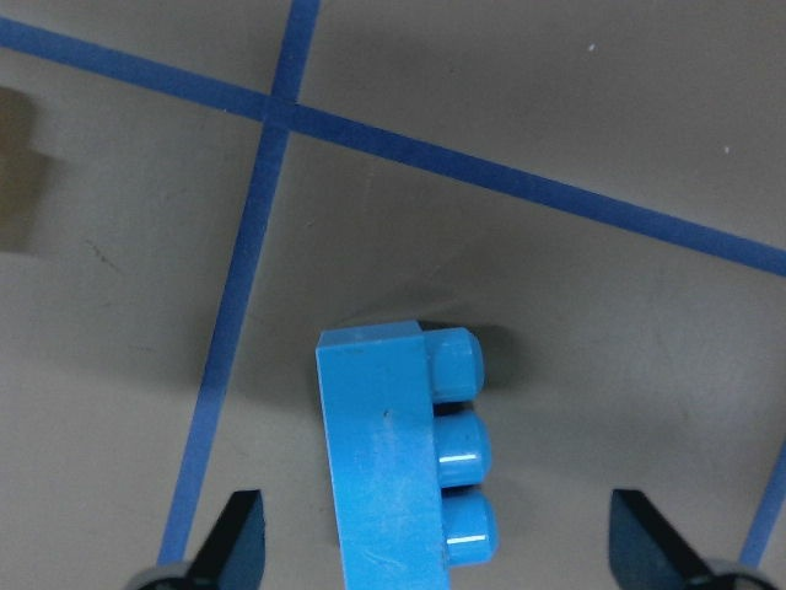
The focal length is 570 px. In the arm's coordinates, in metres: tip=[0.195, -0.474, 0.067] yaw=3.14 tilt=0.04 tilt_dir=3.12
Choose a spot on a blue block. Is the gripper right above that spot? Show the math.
Blue block: at (393, 467)
Going straight down, the gripper lands at: (428, 451)
Error right in the picture: about -0.013 m
Error up in the picture: about -0.005 m
Picture right, in the arm's axes = (cos(yaw), sin(yaw)) = (cos(3.14), sin(3.14)) = (-1.000, 0.002)
Picture up, in the arm's axes = (-sin(yaw), cos(yaw)) = (-0.002, -1.000)
Move = error right * picture right + error up * picture up = -0.013 * (-1.000, 0.002) + (-0.005) * (-0.002, -1.000) = (0.013, 0.005) m
Target = tip + move = (0.195, -0.474) + (0.013, 0.005) = (0.208, -0.469) m
Distance to move = sqrt(0.013^2 + 0.005^2) = 0.014 m
Lined up (within 0.02 m)? 0.014 < 0.02, so yes
